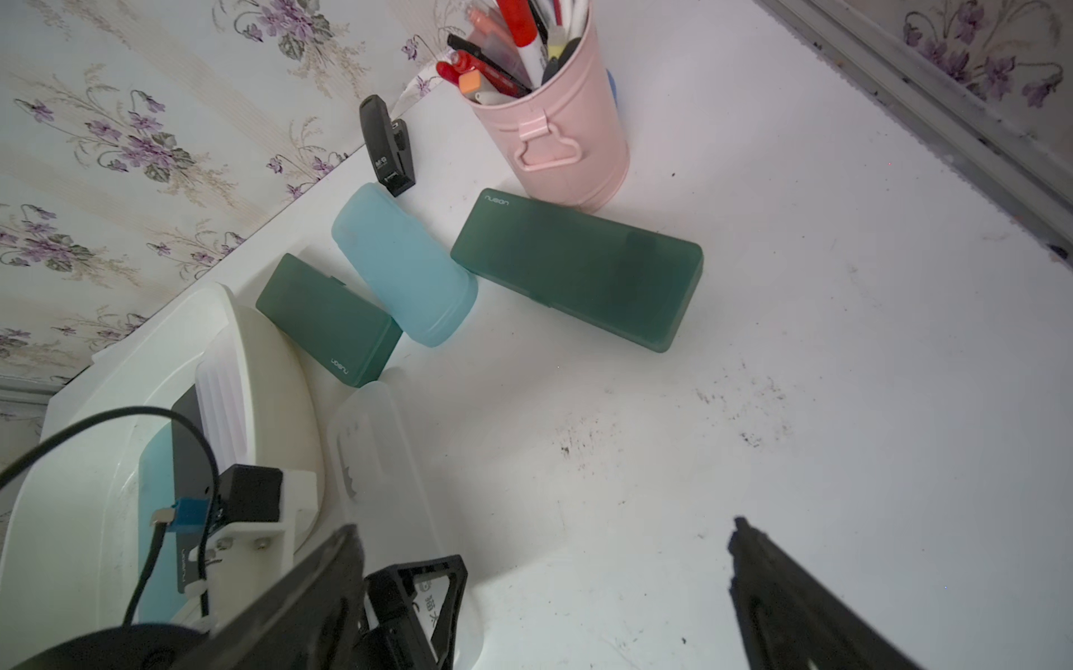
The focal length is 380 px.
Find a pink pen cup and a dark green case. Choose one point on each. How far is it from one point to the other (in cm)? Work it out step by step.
Pink pen cup: pixel (556, 133), depth ~ 23.8 cm
Dark green case: pixel (612, 273), depth ~ 26.0 cm
Gap across the image ~ 8.8 cm
Depth gap = 26.0 - 23.8 = 2.2 cm
Straight-line distance = sqrt(gap across the image**2 + depth gap**2) = sqrt(8.8**2 + 2.2**2) = 9.1 cm
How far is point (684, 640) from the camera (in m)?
0.20
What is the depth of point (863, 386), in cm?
20.7
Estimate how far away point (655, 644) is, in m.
0.21
